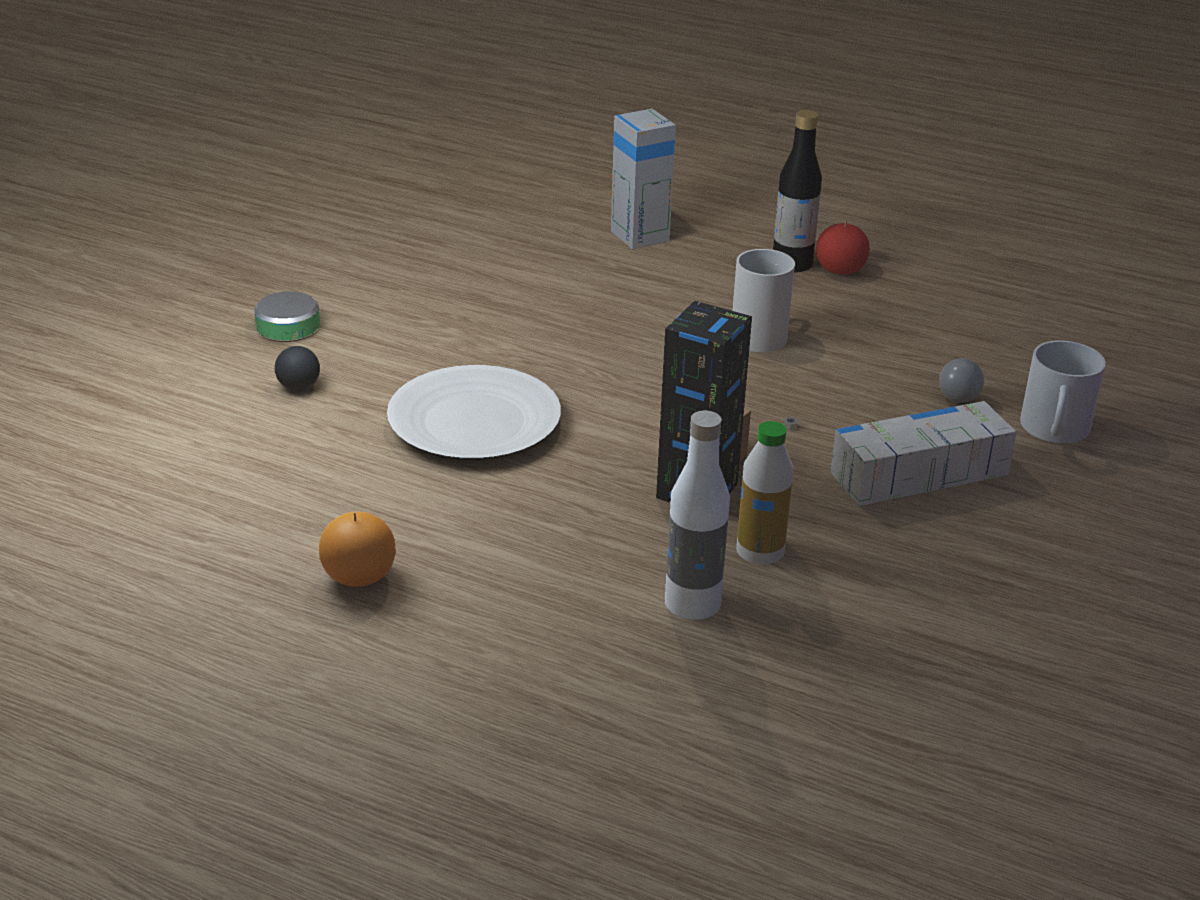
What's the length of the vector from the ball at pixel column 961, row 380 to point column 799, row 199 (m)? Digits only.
0.41
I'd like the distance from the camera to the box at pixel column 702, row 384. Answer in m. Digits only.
1.78
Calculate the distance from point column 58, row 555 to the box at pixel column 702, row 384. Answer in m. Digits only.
0.73
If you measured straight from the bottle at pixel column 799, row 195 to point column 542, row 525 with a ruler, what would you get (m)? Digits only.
0.73
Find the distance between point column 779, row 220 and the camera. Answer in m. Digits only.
2.35
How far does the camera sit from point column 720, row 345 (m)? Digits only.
1.75
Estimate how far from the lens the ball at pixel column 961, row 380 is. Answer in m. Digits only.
2.05
